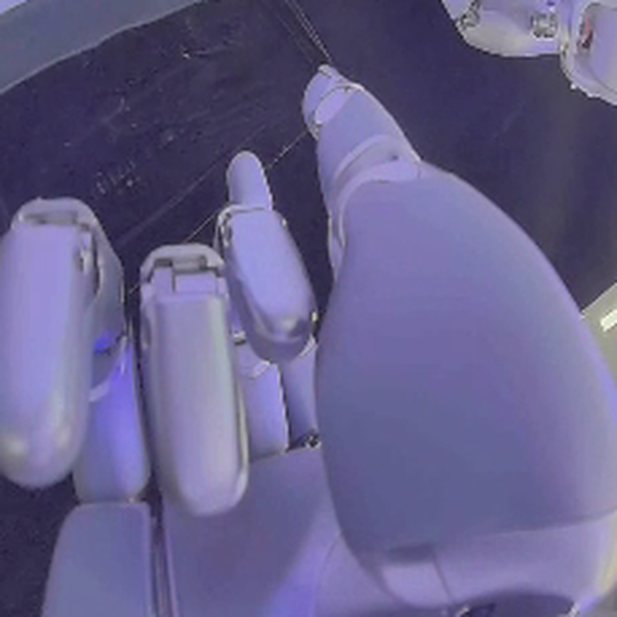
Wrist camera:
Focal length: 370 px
Which is closer: point (556,84), point (82,14)?
Answer:
Point (82,14).
Tell me the distance from the viewpoint to point (270,63). [cm]
Answer:
83.3 centimetres.
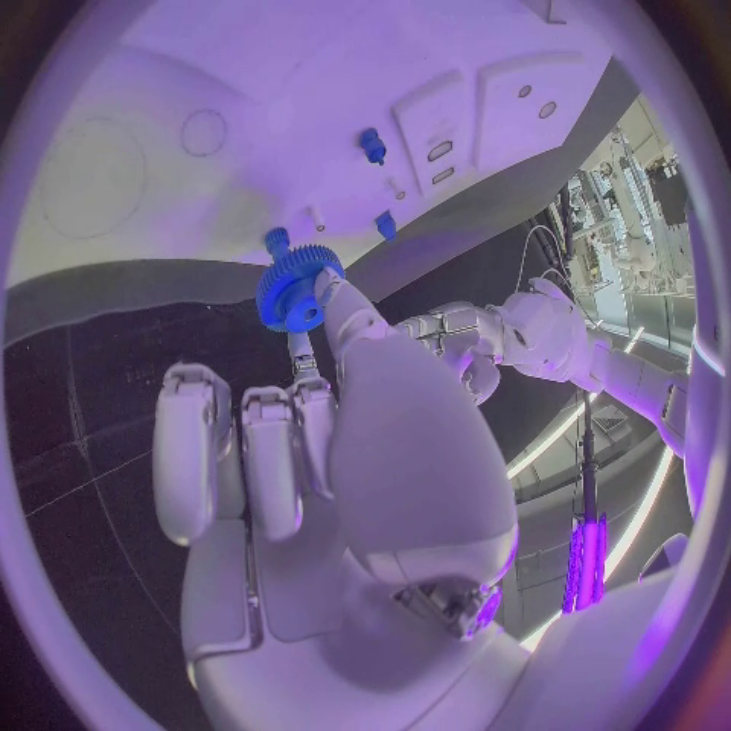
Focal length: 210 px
Which is closer: point (526,460), point (504,442)?
Answer:
Point (504,442).
Tell me the distance from the viewpoint to point (387,148). [cm]
Answer:
12.3 centimetres.
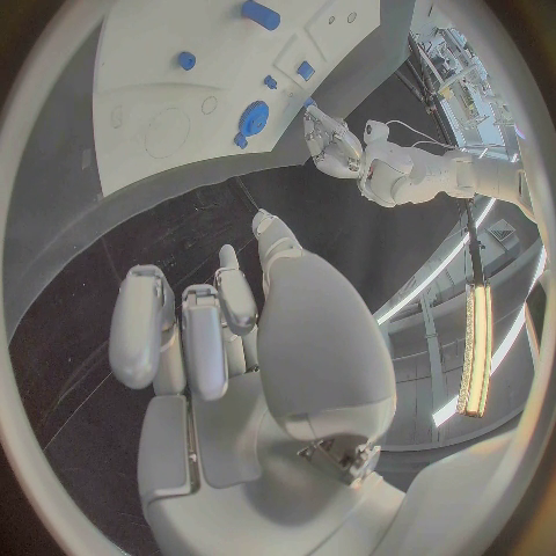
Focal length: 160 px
Which is closer: point (363,241), point (394,348)?
Answer:
Point (363,241).
Tell me the distance from the viewpoint to point (269,203). [cm]
Answer:
98.6 centimetres.
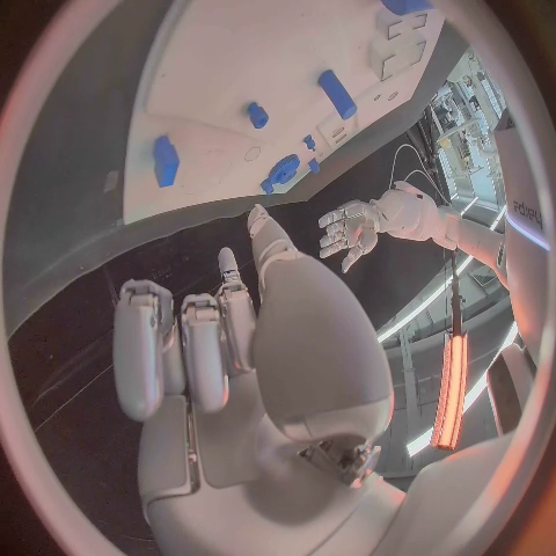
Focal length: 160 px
Which is closer: point (380,242), point (407,346)?
Answer:
Point (380,242).
Tell me the distance from the viewpoint to point (312,250). [cm]
Answer:
100.5 centimetres.
